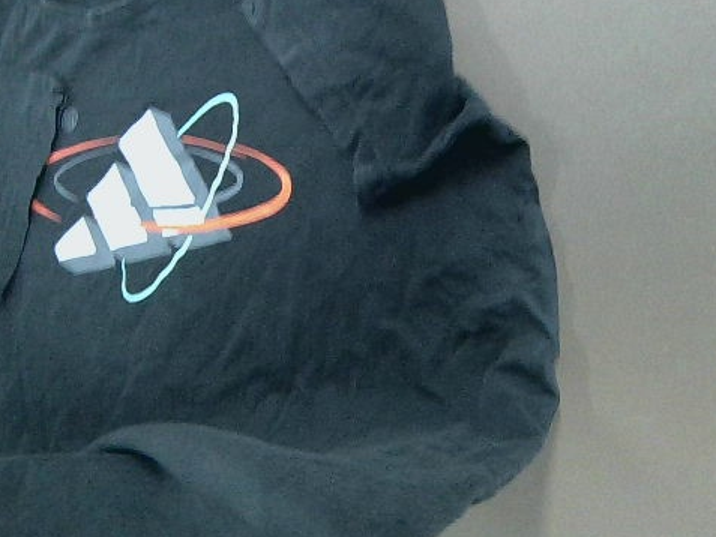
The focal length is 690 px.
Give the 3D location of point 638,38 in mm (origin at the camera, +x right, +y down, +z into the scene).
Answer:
(156, -129, 391)

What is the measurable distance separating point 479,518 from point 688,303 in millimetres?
163

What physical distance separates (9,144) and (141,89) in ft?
0.472

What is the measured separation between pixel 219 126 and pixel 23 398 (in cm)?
27.0

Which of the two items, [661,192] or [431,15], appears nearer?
[661,192]

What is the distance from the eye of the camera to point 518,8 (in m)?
0.419

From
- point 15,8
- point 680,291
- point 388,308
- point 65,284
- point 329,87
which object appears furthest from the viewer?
point 15,8

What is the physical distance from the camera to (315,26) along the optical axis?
1.549 feet

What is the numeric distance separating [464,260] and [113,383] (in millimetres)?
278

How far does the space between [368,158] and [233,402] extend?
187 millimetres

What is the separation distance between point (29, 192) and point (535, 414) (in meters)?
0.431

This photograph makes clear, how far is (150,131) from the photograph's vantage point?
0.517m

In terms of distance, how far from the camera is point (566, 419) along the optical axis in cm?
38.6

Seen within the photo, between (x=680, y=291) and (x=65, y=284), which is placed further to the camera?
(x=65, y=284)

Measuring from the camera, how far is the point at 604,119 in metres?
0.394

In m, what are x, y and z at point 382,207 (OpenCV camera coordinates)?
(0.015, -0.039, 0.440)

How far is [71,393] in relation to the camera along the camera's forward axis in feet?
1.724

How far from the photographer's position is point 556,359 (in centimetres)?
38.7

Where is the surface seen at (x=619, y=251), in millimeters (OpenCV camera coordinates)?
(142, -10, 384)

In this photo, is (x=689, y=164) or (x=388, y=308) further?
(x=388, y=308)

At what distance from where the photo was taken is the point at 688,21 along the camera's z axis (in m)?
0.382

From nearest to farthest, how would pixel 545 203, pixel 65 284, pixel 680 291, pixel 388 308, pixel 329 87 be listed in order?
1. pixel 680 291
2. pixel 545 203
3. pixel 388 308
4. pixel 329 87
5. pixel 65 284

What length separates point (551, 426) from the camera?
38.9 cm
